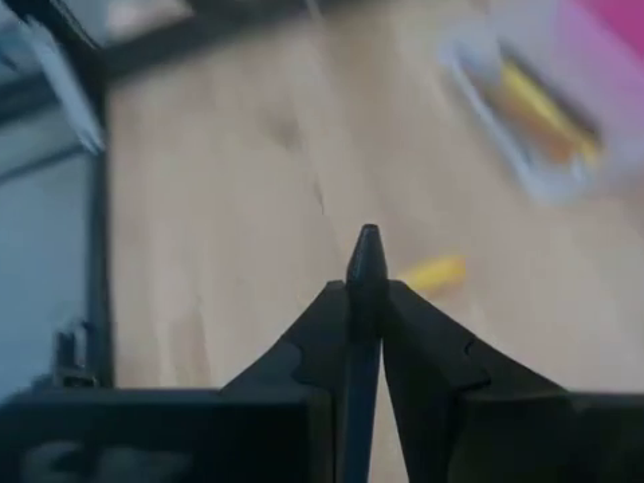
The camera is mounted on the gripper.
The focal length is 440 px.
Please tell me the depth of the black pen at (364,262) as seen from the camera. Give it in millimetres. Just the number.
100
Estimate the camera's range to the surface at (552,153). Give it in millimetres. Just the number.
393
How far away from the viewer does the surface at (525,309) sit, in millimetres? Just the number.
339
Depth of the surface at (487,224) from the viewer, in millimetres? Just the number.
378
The surface at (306,109) is how far from the camera, in millimetres? Just the number.
489
